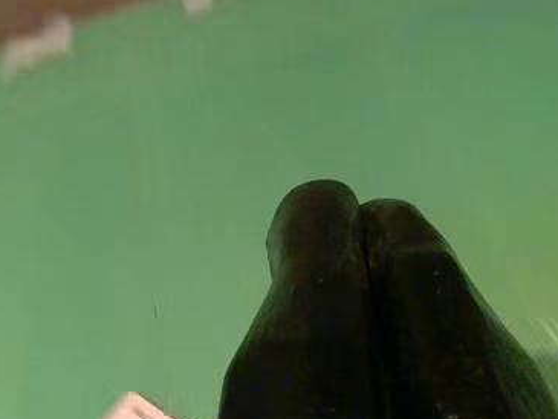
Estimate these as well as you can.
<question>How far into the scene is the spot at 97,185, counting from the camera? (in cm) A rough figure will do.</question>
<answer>30</answer>
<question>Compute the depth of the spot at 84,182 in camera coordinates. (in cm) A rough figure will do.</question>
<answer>30</answer>
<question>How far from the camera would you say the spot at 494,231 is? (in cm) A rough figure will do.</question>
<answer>23</answer>
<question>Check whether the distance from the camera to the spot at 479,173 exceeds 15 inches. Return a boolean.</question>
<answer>False</answer>
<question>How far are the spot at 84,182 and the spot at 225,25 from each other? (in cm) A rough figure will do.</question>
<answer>12</answer>
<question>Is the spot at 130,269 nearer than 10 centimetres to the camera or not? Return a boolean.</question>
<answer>False</answer>
